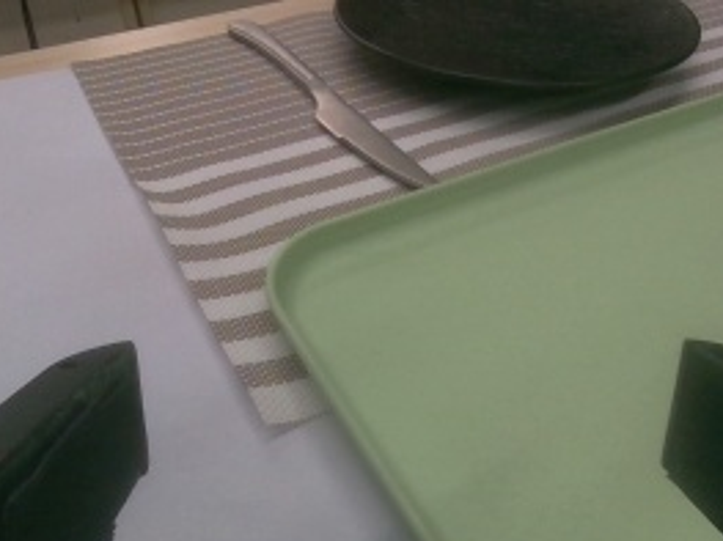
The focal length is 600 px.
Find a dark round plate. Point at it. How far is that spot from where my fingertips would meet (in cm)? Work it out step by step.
Where the fingertips would meet: at (397, 369), depth ≈ 11.4 cm
Dark round plate: at (553, 45), depth ≈ 34.6 cm
Ahead = object depth − fingertip depth = 34.6 − 11.4 = 23.2 cm
Right of the fingertips ≈ 11.1 cm
Down from the fingertips ≈ -17.4 cm
Total distance = √(ahead² + right² + down²) = √(23.2² + 11.1² + (-17.4)²) = 31.1 cm
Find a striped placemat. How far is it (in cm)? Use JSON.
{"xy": [243, 174], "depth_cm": 27.0}
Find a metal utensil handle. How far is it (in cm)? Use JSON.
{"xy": [246, 31], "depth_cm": 37.9}
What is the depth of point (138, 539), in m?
0.155
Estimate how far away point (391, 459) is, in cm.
16.9
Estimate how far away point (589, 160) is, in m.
0.266
